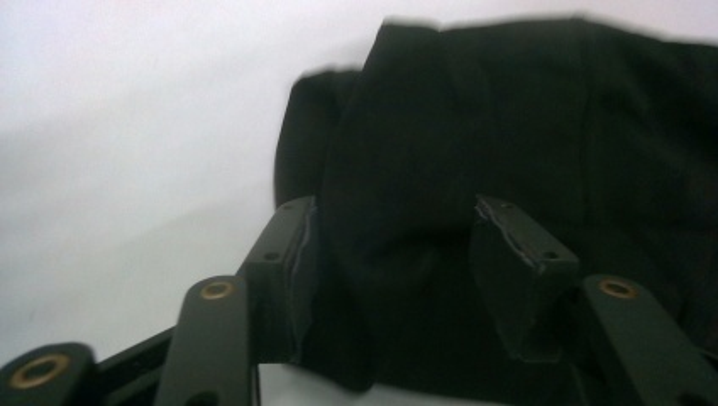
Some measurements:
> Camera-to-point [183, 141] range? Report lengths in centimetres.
It's 13.8 cm away.
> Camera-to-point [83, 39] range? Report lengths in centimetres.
It's 14.6 cm away.
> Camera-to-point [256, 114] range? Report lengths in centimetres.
It's 14.8 cm away.
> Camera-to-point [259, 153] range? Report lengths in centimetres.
It's 14.2 cm away.
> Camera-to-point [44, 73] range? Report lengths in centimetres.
It's 13.7 cm away.
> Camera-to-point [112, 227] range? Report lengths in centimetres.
It's 12.1 cm away.
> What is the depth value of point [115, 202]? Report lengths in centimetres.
It's about 12.4 cm away.
